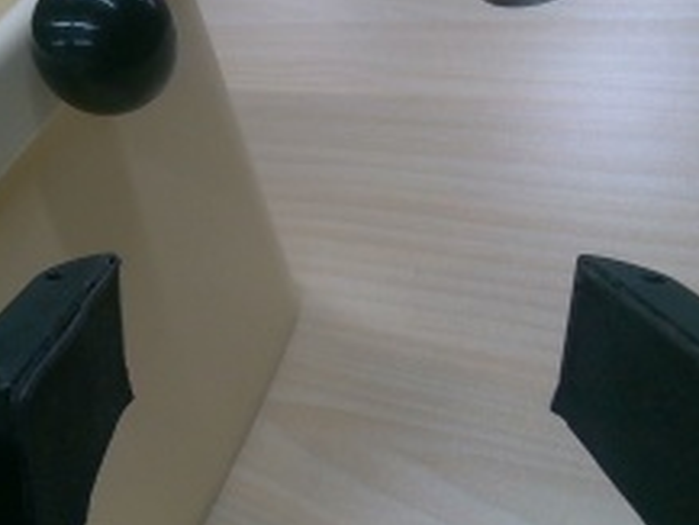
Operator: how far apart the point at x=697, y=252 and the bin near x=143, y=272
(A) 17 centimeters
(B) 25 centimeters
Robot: A
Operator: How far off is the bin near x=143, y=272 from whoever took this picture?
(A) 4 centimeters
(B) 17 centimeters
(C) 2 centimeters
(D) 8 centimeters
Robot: B
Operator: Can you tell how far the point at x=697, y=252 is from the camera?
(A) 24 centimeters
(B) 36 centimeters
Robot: A
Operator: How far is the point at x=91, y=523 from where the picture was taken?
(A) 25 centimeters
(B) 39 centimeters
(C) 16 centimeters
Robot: C
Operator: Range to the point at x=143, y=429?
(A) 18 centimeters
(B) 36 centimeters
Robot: A
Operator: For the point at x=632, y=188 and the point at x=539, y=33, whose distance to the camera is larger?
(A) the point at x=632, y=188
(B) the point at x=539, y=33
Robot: B
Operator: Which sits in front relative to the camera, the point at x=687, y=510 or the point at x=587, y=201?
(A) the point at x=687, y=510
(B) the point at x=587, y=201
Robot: A
